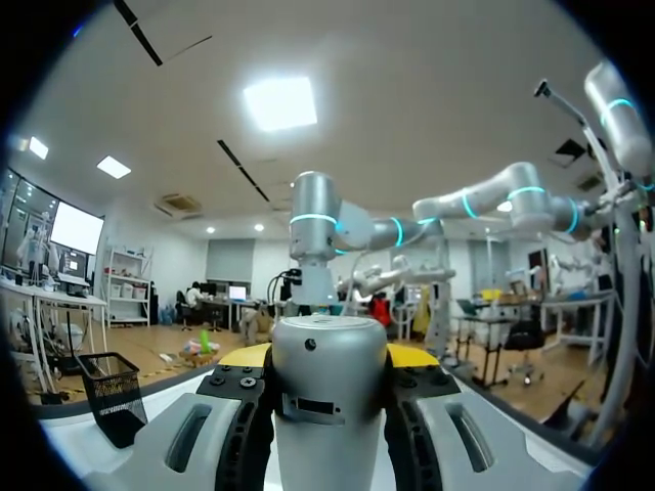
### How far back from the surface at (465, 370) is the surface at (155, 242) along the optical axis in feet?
7.7 ft.

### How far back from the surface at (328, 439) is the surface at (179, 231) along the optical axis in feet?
14.8 ft.

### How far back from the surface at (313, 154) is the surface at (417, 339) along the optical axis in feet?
5.5 ft.

